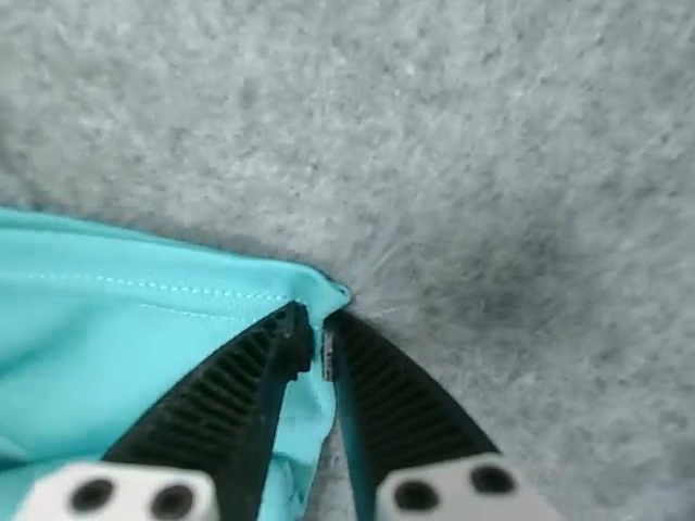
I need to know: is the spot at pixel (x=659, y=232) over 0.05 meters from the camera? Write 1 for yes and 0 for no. 1
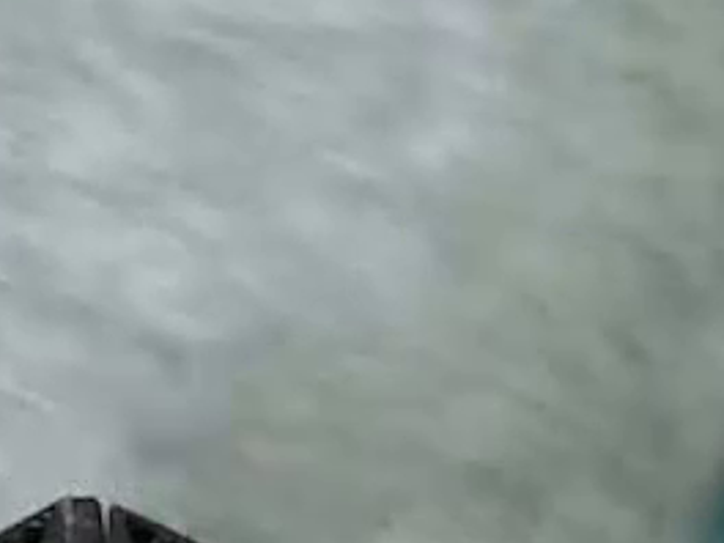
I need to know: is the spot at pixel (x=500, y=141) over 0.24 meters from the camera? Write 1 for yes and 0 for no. 0
